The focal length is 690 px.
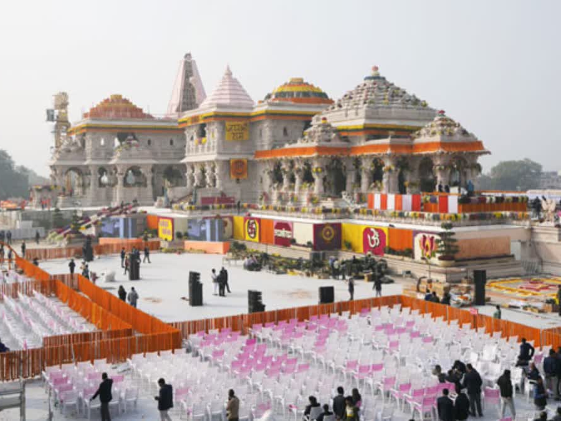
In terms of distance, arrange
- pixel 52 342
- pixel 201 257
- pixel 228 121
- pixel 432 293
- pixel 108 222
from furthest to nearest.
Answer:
pixel 228 121 > pixel 108 222 > pixel 201 257 > pixel 432 293 > pixel 52 342

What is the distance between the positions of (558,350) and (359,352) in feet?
16.4

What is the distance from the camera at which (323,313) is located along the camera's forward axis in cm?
2393

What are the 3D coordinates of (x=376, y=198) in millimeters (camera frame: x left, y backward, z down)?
(-5860, -42564, -727)

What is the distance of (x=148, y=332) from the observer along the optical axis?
71.4 ft

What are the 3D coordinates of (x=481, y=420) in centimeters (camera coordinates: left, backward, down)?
(-451, -1561, 470)

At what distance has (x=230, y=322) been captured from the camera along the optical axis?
2209 centimetres

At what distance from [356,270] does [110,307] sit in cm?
1430

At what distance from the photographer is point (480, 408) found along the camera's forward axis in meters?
15.7

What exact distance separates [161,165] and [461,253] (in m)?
48.8

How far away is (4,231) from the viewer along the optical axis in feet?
195

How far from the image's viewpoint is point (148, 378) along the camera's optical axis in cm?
1737

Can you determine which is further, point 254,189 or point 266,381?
point 254,189

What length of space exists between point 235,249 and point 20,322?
2260cm

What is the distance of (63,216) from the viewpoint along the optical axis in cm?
6789

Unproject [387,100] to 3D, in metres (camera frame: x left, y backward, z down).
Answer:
(-8.86, -57.58, -9.14)

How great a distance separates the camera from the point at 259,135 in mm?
65303

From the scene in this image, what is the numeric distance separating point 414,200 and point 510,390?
2523 cm

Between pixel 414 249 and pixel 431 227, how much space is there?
5.00ft

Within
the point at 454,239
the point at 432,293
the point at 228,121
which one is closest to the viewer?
the point at 432,293

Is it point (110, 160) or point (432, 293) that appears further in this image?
point (110, 160)

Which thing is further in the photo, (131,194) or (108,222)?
(131,194)

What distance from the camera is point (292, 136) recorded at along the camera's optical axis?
64.5 meters
